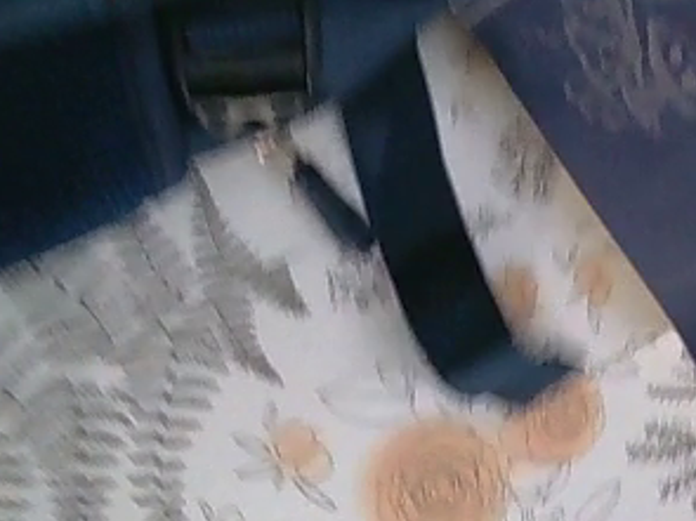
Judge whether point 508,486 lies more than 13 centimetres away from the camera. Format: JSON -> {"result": true}
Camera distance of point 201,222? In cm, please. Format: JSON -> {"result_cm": 24.3}
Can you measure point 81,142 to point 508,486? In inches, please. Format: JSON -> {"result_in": 5.8}
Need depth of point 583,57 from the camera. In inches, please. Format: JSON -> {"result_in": 9.0}
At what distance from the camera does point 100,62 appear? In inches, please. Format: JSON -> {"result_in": 7.7}
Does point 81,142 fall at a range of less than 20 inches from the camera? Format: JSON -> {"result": true}
